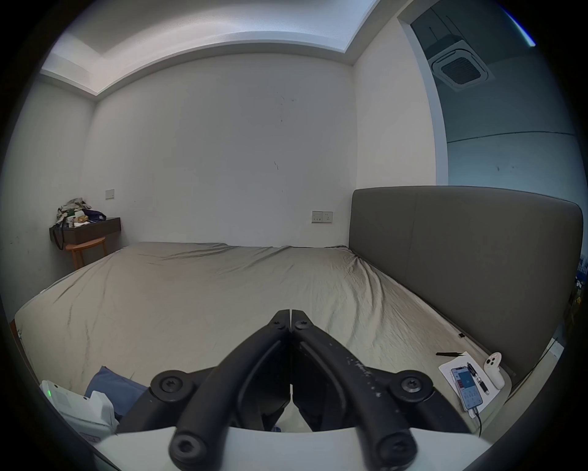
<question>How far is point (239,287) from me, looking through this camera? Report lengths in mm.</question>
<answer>730</answer>
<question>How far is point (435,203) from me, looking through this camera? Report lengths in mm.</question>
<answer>546</answer>
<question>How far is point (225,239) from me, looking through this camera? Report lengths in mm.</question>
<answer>1347</answer>
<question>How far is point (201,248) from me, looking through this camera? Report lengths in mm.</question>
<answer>1194</answer>
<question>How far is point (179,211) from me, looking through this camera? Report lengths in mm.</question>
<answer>1251</answer>
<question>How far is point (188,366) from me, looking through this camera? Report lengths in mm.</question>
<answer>295</answer>
